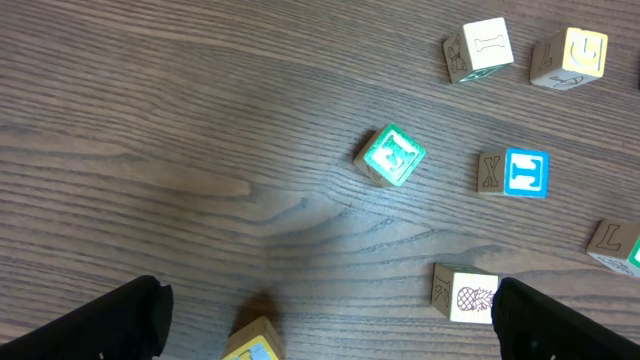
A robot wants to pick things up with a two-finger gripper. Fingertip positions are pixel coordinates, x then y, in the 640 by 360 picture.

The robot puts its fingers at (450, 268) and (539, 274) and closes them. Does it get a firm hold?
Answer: No

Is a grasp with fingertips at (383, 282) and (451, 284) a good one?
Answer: No

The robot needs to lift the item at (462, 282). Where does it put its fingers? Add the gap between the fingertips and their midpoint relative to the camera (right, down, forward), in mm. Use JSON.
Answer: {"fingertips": [[416, 262], [488, 311]], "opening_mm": 64, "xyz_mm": [92, 74, 225]}

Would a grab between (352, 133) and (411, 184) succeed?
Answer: Yes

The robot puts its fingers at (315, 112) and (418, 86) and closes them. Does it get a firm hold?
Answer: No

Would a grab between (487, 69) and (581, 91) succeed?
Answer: No

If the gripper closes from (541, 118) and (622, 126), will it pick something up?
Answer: No

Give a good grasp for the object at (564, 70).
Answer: [[512, 70], [596, 83]]

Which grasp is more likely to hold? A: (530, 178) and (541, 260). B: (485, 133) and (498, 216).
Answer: B

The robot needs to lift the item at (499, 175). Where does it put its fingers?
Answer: [[502, 133], [503, 216]]

